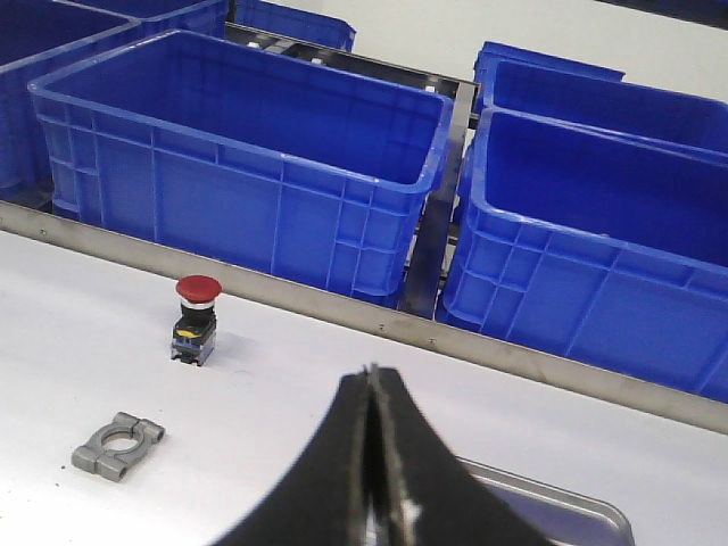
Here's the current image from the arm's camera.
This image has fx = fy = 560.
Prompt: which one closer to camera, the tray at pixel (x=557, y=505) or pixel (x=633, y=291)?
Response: the tray at pixel (x=557, y=505)

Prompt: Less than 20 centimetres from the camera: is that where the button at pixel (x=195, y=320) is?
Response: nope

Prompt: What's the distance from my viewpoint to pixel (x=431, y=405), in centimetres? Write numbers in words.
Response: fifty-four centimetres

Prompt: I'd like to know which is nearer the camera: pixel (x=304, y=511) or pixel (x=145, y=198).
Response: pixel (x=304, y=511)

